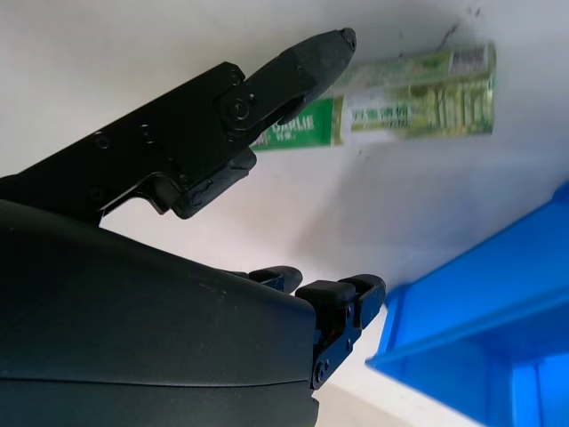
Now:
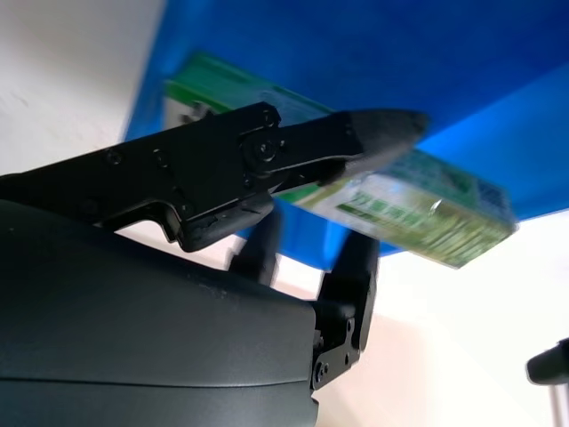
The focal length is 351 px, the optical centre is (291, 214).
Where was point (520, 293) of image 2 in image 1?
out of view
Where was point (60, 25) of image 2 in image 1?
[337, 246]
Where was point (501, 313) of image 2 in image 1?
out of view
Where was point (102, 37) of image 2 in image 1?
[361, 254]
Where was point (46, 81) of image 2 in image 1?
[302, 265]
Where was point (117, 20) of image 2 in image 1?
[377, 249]
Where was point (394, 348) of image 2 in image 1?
out of view
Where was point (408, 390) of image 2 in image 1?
out of view
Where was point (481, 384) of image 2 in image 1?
out of view
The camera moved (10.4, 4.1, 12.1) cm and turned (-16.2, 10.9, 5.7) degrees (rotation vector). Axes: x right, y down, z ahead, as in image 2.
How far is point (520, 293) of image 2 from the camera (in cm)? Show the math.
In image 1: out of view, so can't triangulate
Estimated depth: about 41.0 cm
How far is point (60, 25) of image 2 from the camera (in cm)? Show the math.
In image 1: (337, 246)
Lens distortion: small
Corrected for the turn = (337, 246) rotated by (16.2, -10.9, -5.7) degrees = (268, 144)
Disparity in x = 268 - 60 = 208 px
Pixels from centre = 268 - 291 = -23 px
Depth = (focal length * move right - pixels from centre * move ahead) / disparity = (351 * 10.4 - (-23) * 12.1) / 208 = (3650.4 - (-278.3)) / 208 = 3928.7 / 208 = 18.9 cm
